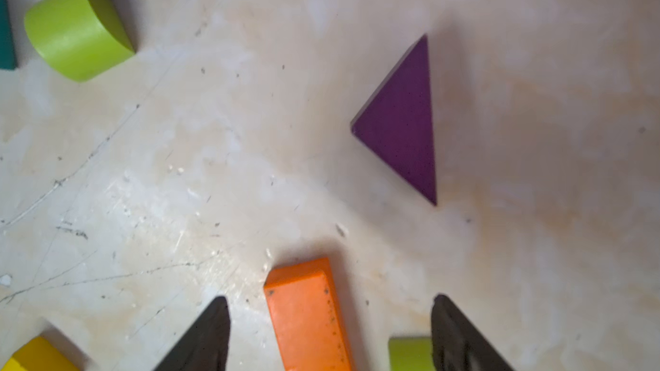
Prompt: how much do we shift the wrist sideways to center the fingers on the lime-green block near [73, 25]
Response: 10.3 centimeters left.

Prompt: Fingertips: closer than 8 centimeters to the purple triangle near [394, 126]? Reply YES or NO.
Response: YES.

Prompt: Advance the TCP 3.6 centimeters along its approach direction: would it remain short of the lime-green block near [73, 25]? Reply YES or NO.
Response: YES.

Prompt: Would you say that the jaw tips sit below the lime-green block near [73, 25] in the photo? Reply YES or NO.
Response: YES.

